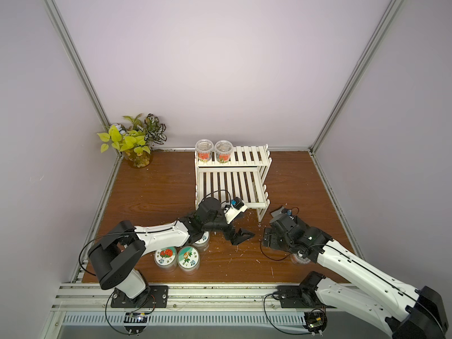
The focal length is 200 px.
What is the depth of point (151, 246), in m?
0.51
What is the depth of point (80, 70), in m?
0.88
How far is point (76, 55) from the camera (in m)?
0.83
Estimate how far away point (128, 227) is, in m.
0.48
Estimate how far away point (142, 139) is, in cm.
97.2
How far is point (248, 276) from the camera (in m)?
0.80
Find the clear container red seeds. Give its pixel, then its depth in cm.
(204, 147), 76.8 cm
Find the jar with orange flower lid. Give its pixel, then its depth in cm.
(188, 257), 76.1 cm
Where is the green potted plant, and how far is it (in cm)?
(135, 141), 97.8 cm
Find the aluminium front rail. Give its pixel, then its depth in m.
(178, 297), 0.765 m
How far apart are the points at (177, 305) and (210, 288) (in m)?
0.13
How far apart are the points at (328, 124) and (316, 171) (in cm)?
26.0
